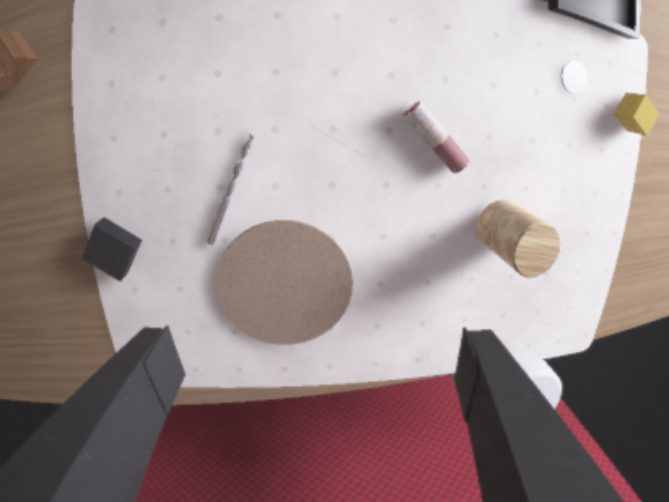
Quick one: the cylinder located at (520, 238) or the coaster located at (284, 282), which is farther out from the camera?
It would be the coaster.
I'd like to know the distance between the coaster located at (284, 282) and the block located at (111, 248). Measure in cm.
It's about 11.7 centimeters.
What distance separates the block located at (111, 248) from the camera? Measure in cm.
About 22.9 centimeters.
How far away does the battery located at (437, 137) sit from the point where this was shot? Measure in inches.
The battery located at (437, 137) sits about 9.0 inches away.
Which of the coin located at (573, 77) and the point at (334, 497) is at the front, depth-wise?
That would be the coin located at (573, 77).
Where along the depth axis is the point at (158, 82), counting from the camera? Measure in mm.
The depth is 211 millimeters.
